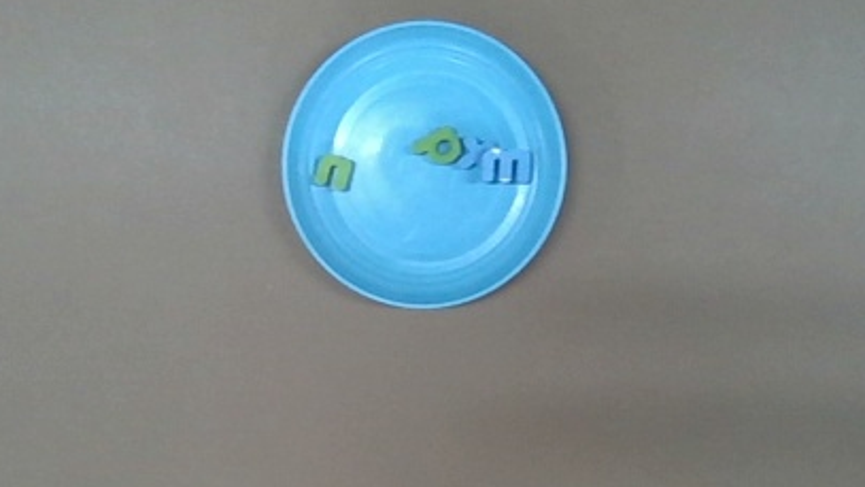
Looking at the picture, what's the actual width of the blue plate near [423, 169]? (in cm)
Roughly 20.0 cm.
